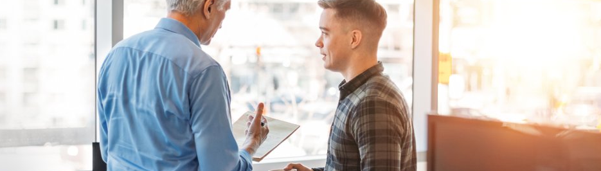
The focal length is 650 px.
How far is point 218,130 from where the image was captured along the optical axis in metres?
1.46

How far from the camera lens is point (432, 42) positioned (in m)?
3.64

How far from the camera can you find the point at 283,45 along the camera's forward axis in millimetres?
3414

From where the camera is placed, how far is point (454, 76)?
377 cm

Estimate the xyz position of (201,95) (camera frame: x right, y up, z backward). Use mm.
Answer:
(-217, -22, -1446)

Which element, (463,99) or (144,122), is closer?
(144,122)

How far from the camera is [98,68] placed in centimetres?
290

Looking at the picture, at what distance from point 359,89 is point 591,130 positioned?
67 centimetres

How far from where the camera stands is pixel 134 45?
5.05 ft

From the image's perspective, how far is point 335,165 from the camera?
5.43 feet

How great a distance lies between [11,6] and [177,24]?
1584 millimetres

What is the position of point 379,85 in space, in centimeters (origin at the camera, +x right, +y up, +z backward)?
(20, 0, -161)

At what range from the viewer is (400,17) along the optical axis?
3.62 metres

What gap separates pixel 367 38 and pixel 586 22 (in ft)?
9.57

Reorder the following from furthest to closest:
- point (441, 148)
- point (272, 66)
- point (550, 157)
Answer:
point (272, 66), point (441, 148), point (550, 157)

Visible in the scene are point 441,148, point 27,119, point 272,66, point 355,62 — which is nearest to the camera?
point 441,148

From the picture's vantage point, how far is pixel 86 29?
291 centimetres

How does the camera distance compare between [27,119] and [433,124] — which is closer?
[433,124]

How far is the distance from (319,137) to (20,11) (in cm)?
158

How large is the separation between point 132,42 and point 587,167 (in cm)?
102

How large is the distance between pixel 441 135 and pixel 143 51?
70 cm

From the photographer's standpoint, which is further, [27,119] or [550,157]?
[27,119]

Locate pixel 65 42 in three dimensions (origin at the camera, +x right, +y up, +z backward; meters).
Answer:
(-1.03, 0.19, -2.89)
